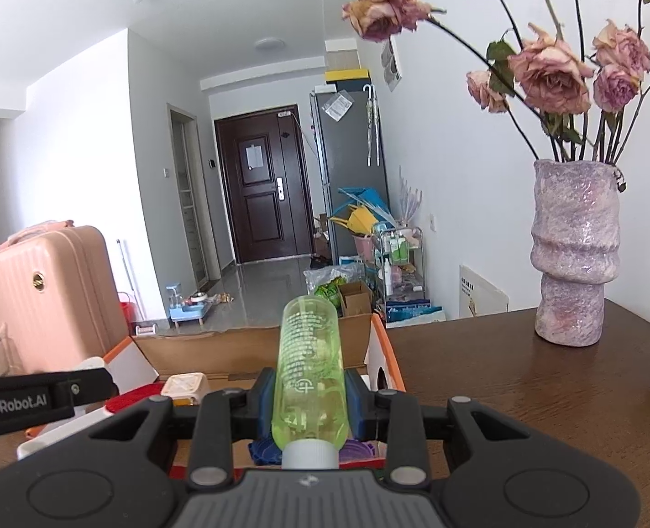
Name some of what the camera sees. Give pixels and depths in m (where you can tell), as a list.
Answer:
- green transparent bottle (311, 378)
- small beige square container (186, 388): 0.289 m

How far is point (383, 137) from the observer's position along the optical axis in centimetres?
264.8

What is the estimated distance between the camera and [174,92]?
308.9cm

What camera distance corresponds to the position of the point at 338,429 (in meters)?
0.109

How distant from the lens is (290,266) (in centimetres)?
425.3

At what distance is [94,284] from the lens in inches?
16.69

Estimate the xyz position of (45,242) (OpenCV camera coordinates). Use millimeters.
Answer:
(-373, -40, 342)

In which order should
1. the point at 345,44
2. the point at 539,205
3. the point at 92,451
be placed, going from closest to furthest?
1. the point at 92,451
2. the point at 539,205
3. the point at 345,44

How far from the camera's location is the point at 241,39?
9.768 feet

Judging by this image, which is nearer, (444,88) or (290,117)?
(444,88)

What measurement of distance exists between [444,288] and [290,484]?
1668 mm

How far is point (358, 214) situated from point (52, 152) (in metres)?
2.808

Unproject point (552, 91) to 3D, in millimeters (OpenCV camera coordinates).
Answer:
(181, -142, 200)

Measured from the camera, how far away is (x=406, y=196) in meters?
2.211

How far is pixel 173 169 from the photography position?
10.078ft

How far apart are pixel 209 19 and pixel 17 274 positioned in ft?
10.162

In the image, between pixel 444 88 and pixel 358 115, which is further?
pixel 358 115

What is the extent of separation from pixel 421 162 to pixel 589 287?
61.33 inches
